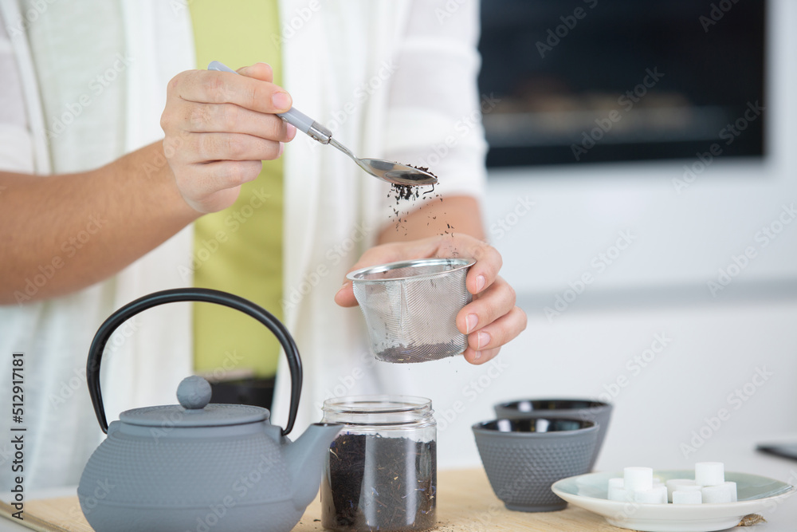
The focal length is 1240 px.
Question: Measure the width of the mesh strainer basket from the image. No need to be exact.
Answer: Approximately 0.07 m

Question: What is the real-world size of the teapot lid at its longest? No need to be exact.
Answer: Approximately 0.08 m

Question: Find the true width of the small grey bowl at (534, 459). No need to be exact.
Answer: Approximately 0.07 m

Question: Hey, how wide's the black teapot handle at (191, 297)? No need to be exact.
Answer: Approximately 0.11 m

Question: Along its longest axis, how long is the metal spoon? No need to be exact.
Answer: Approximately 0.16 m

